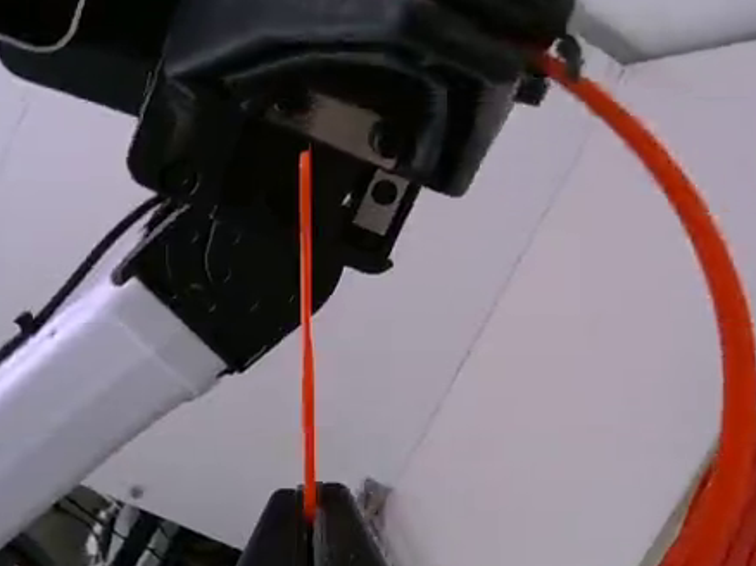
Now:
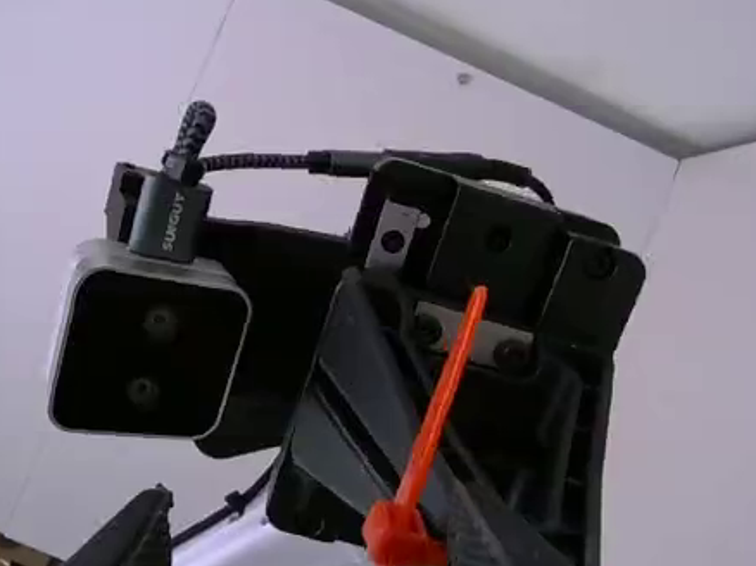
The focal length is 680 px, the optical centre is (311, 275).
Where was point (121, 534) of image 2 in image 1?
on the gripper
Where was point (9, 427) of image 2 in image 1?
out of view
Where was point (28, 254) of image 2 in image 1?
out of view
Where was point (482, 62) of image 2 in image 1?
out of view
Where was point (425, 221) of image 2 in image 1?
moved
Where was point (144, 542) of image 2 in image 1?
on the gripper
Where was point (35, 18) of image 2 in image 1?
out of view
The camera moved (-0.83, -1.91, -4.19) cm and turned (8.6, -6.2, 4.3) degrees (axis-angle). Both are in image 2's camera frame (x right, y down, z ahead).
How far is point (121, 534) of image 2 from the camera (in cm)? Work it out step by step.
Same point in image 1: it moves with the camera, so can't triangulate
Estimated depth ~ 7.7 cm
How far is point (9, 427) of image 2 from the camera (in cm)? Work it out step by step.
Same point in image 1: out of view, so can't triangulate
Estimated depth ~ 82.9 cm
